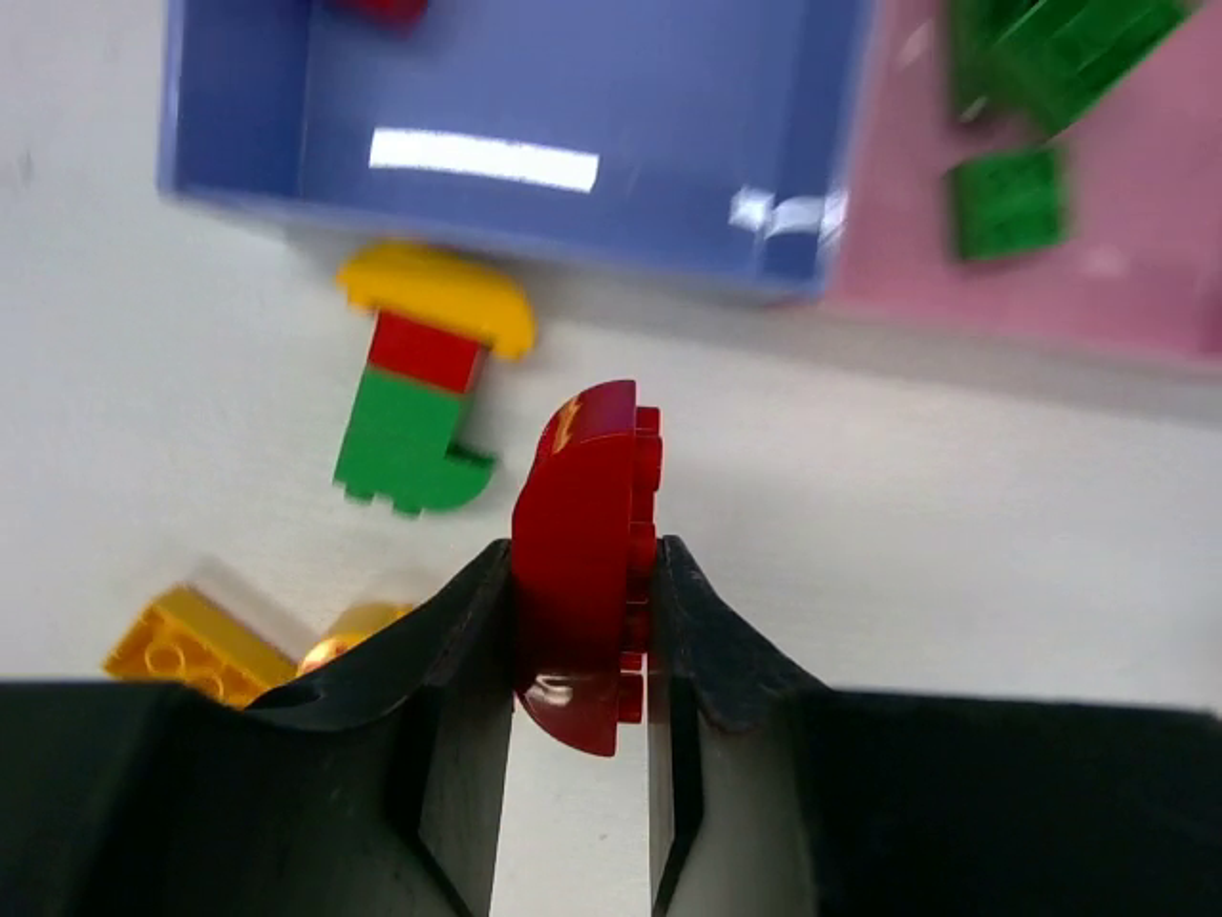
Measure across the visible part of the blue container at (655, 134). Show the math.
True span ≈ 16.6 cm
Edge pixels: (161, 146), (848, 146)
Span in pixels = 848 - 161 = 687 px
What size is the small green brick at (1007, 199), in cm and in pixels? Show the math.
True span ≈ 3.1 cm
Edge pixels: (1002, 154), (1015, 254)
Span in pixels = sqrt((1015 - 1002)^2 + (254 - 154)^2) = 101 px
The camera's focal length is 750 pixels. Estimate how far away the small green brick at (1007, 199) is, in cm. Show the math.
Depth = focal length * true span / span in pixels = 750 * 3.1 / 101 = 23.0 cm
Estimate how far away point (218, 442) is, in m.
0.252
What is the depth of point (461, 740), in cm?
8.4
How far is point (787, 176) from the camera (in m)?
0.236
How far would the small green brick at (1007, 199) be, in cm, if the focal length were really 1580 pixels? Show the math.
Depth = focal length * true span / span in pixels = 1580 * 3.1 / 101 = 48.5 cm
